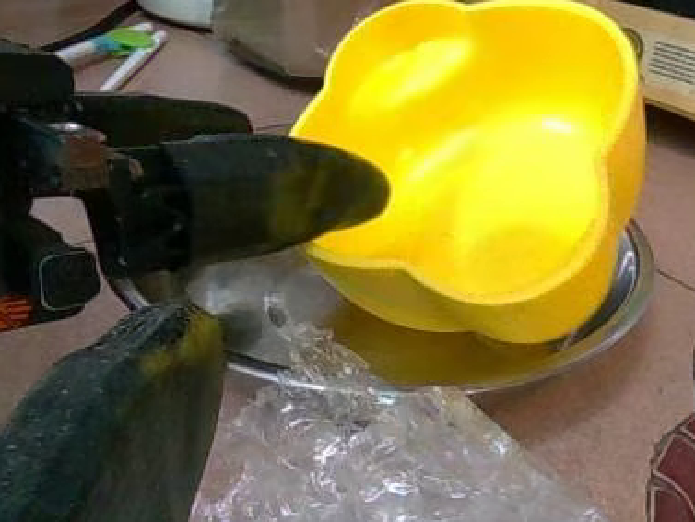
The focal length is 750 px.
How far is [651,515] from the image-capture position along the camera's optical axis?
0.173 m

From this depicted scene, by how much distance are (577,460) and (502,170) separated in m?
0.099

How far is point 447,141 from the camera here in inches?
10.06

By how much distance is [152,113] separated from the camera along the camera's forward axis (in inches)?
7.80

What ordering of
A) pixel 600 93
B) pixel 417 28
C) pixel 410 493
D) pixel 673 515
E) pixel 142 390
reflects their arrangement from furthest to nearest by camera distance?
1. pixel 417 28
2. pixel 600 93
3. pixel 673 515
4. pixel 410 493
5. pixel 142 390

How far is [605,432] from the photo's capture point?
19.9 cm

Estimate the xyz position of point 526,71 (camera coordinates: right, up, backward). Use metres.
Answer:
(0.058, 0.062, -0.240)

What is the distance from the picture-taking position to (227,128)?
22.3 cm

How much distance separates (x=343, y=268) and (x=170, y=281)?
0.047 metres

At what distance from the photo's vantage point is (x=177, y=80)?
0.437 meters

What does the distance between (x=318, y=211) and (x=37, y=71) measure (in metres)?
0.069

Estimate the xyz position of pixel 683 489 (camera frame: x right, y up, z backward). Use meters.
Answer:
(0.089, -0.061, -0.184)

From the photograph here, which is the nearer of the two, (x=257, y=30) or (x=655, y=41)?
(x=655, y=41)

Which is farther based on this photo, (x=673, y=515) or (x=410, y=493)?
(x=673, y=515)

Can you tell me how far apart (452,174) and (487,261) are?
43 millimetres

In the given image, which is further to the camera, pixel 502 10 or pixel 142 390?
pixel 502 10

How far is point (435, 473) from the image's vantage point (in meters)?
0.127

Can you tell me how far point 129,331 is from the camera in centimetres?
8.7

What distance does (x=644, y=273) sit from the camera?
237 millimetres

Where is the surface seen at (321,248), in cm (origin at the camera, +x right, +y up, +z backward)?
(-0.7, 0.3, -20.2)

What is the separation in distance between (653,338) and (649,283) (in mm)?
20

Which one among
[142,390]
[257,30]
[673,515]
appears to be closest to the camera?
[142,390]

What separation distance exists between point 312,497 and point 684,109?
11.66 inches
